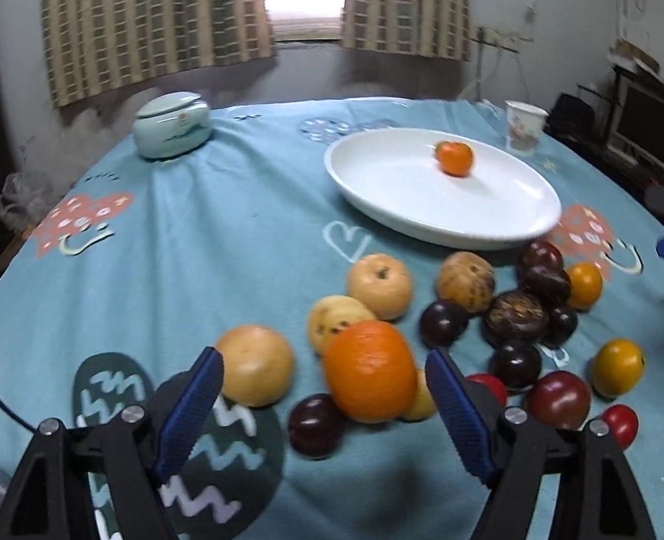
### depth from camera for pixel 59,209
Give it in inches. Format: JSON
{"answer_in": 12.2}

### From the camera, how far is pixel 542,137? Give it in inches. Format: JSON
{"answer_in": 19.3}

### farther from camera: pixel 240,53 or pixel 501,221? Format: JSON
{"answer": "pixel 240,53"}

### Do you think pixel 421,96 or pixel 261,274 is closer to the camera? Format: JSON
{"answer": "pixel 261,274"}

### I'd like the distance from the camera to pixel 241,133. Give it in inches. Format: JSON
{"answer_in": 18.4}

